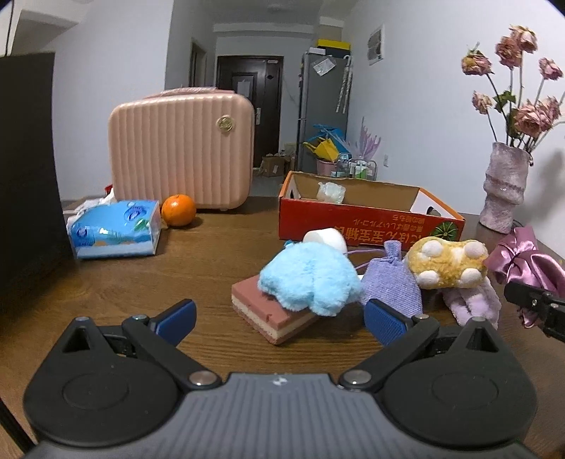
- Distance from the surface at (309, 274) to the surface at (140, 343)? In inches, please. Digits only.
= 6.6
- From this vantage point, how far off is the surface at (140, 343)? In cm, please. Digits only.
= 7.3
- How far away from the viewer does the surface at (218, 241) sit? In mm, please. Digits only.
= 412
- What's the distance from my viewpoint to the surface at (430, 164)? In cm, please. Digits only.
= 124.4
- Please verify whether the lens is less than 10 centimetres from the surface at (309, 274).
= no
